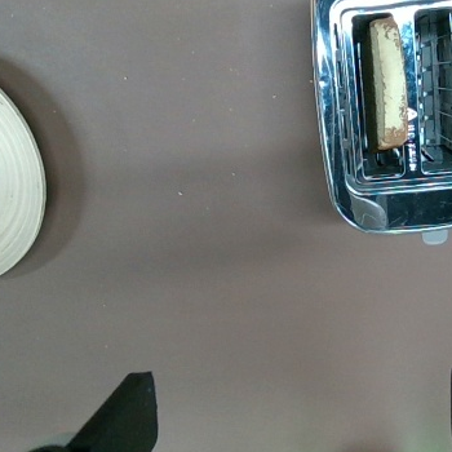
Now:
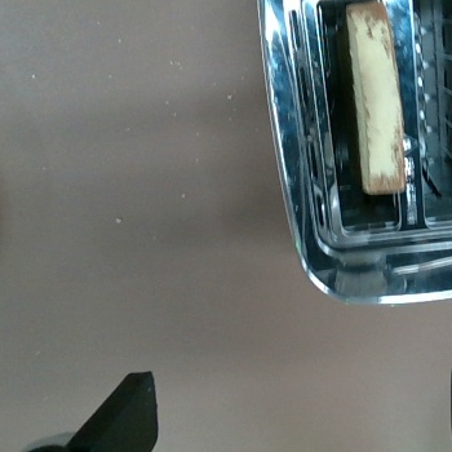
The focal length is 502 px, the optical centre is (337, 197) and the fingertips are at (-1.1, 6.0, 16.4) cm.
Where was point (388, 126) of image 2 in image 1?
[397, 95]
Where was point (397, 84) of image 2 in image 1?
[403, 68]
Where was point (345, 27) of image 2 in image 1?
[368, 36]
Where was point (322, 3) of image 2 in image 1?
[354, 18]
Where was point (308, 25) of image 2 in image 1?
[344, 33]
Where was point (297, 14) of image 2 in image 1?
[337, 26]
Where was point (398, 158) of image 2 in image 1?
[404, 117]
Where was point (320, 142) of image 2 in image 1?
[350, 114]
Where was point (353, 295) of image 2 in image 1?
[369, 228]
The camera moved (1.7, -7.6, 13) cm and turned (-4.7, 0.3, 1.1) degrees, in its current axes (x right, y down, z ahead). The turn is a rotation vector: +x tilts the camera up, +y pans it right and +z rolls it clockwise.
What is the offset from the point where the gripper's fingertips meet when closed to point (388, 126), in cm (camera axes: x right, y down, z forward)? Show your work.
Same point in image 1: (397, 95)
Lens distortion: small
Without the rotation = (397, 95) rotated by (4.7, -0.3, -1.1) degrees = (393, 50)
Disparity in y = 50 − 126 = -76 px
Pixels from centre = 50 − 197 = -147 px
Depth = (focal length × move down − pixels from centre × move ahead) / disparity = (502 × (-7.6) − (-147) × 13) / (-76) = (-3815.2 − (-1911)) / (-76) = -1904.2 / (-76) = 25.1 cm
Right of the camera = (x − centre x) × depth / focal length = (388 − 337) × 25.1 / 502 = 2.6 cm
Down from the camera = (y − centre y) × depth / focal length = (126 − 197) × 25.1 / 502 = -3.6 cm
From the fingertips = (right, down, depth) − fingertips = (2.6, -3.6, 25.1) − (-1.1, 6.0, 16.4) = (3.7, -9.6, 8.7) cm
Between the fingers? no
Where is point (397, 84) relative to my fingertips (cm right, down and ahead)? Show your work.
Same point in image 1: (403, 68)
Lens distortion: small
Without the rotation = (403, 68) rotated by (4.7, -0.3, -1.1) degrees = (399, 22)
Disparity in y = 22 − 84 = -62 px
Pixels from centre = 22 − 197 = -175 px
Depth = (focal length × move down − pixels from centre × move ahead) / disparity = (502 × (-7.6) − (-175) × 13) / (-62) = (-3815.2 − (-2275)) / (-62) = -1540.2 / (-62) = 24.8 cm
Right of the camera = (x − centre x) × depth / focal length = (397 − 337) × 24.8 / 502 = 3.0 cm
Down from the camera = (y − centre y) × depth / focal length = (84 − 197) × 24.8 / 502 = -5.6 cm
From the fingertips = (right, down, depth) − fingertips = (3.0, -5.6, 24.8) − (-1.1, 6.0, 16.4) = (4.1, -11.6, 8.4) cm
Between the fingers? no
